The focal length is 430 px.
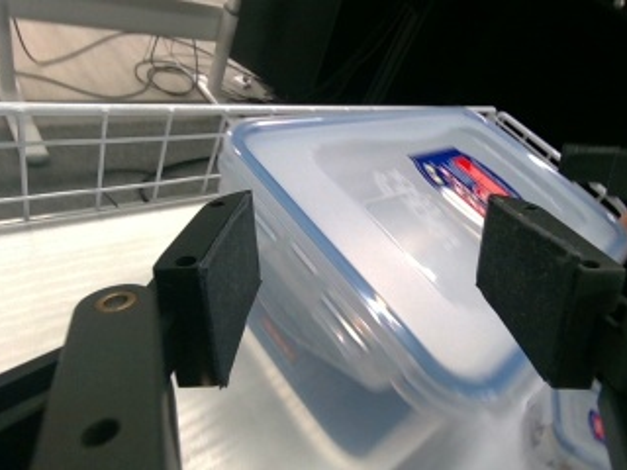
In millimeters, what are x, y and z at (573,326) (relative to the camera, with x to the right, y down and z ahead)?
(48, 17, 76)

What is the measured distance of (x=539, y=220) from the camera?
90 mm

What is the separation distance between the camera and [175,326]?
81mm

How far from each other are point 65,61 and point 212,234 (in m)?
2.028

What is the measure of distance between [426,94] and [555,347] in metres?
1.506

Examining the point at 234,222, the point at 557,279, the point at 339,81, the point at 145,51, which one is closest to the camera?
the point at 557,279

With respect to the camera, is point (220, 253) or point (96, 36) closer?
point (220, 253)

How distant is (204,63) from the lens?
216.6 cm

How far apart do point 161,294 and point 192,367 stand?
16 millimetres

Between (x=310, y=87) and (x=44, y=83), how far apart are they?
1008 millimetres

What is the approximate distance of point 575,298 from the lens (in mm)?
74

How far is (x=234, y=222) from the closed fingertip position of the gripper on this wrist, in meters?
0.037

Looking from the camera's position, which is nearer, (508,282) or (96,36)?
(508,282)

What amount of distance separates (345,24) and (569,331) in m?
1.816

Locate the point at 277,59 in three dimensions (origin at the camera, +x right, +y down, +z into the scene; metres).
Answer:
(-0.164, -0.812, 1.981)

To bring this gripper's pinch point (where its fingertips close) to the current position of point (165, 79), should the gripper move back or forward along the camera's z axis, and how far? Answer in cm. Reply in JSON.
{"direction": "forward", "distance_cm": 182.3}

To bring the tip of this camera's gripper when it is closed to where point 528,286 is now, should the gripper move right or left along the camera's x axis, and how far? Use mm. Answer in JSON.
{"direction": "right", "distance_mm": 29}

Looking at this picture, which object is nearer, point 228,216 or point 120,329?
point 120,329

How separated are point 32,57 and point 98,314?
6.639ft

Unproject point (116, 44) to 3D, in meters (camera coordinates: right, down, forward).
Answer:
(-0.891, -0.869, 1.985)

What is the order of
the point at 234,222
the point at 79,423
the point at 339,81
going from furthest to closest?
the point at 339,81, the point at 234,222, the point at 79,423

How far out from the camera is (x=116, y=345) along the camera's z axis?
65mm

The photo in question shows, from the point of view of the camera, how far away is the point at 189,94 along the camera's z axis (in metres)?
1.915

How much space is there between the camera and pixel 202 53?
7.326ft

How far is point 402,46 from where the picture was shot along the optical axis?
1.489m

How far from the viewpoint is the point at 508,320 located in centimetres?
9.7

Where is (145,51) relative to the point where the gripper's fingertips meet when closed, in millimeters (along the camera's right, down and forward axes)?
(-798, -861, 1928)
